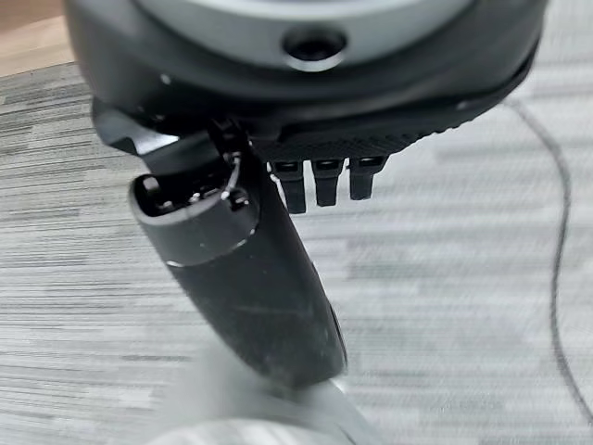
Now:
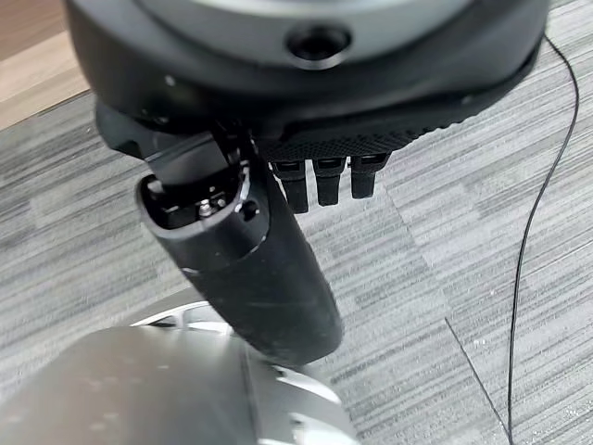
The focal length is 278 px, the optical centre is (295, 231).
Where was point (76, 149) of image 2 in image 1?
[82, 103]
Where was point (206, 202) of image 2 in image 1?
moved
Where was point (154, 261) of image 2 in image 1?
[93, 211]
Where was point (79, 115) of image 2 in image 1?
hidden
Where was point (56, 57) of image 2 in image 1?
hidden
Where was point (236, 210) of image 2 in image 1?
moved
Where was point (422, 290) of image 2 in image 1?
hidden
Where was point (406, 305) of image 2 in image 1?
hidden
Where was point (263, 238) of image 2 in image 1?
on the gripper
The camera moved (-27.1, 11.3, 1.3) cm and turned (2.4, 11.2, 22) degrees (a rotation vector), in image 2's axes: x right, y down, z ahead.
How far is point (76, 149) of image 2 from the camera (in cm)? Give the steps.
Match in image 1: (82, 103)
Lens distortion: small
With the camera's turn undone = (82, 103) rotated by (-2.4, -11.2, -22) degrees = (-57, 209)
Parallax in x = -57 - 76 = -133 px
Pixels from centre = -57 - 295 = -352 px
Depth = (focal length × move right - pixels from centre × move ahead) / parallax = (278 × (-27.1) - (-352) × 1.3) / (-133) = (-7533.8 - (-457.6)) / (-133) = -7076.2 / (-133) = 53.2 cm
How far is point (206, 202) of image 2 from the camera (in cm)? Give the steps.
Match in image 1: it moved, so can't triangulate
Estimated depth ≈ 6.2 cm
